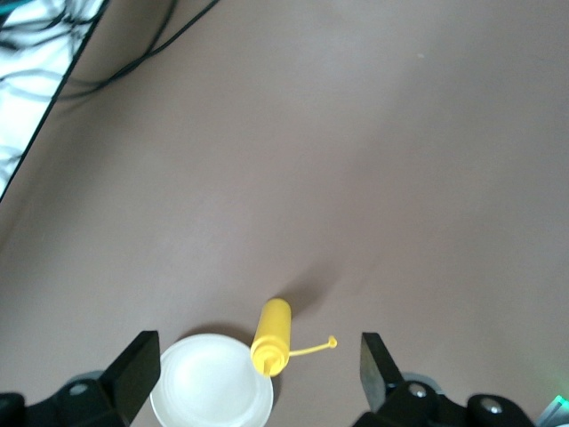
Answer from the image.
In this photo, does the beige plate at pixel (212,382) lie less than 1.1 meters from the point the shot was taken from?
yes

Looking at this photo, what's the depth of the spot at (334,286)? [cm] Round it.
54 centimeters

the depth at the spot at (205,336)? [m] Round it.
0.55 meters

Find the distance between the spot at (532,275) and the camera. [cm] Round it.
53 centimeters

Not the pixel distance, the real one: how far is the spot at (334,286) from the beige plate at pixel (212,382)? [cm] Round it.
26 centimeters

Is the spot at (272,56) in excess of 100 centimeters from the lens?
no

